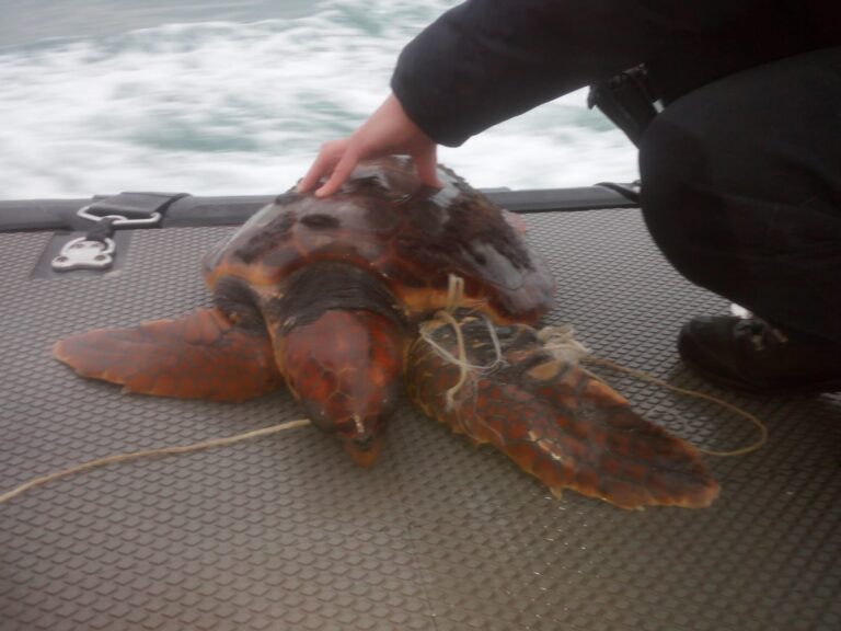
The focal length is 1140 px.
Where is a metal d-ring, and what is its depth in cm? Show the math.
Location: (119, 218)
Edges: (76, 213), (158, 221)
Size in the image = √((158 − 76)² + (221 − 213)²) = 82 px
True size ≈ 9.5 cm
Depth = focal length × true size / size in the image = 1140 × 9.5 / 82 = 132.1 cm
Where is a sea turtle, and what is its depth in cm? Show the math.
Location: (399, 328)
Edges: (65, 339), (716, 486)
Size in the image = √((716 − 65)² + (486 − 339)²) = 667 px
True size ≈ 57.5 cm
Depth = focal length × true size / size in the image = 1140 × 57.5 / 667 = 98.3 cm
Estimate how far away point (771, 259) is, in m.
0.862
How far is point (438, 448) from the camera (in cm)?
93.8
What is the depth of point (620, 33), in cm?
84.1
